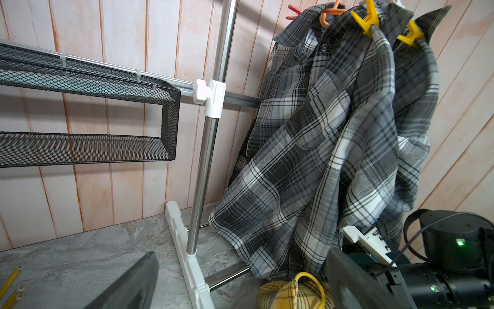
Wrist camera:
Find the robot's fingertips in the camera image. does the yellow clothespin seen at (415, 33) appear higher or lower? higher
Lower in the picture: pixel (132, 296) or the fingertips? pixel (132, 296)
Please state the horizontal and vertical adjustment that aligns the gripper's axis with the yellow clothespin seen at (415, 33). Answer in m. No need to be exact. right: 0.26 m, up: 0.13 m
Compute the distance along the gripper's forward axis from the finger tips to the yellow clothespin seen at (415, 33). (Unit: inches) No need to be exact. 10 in
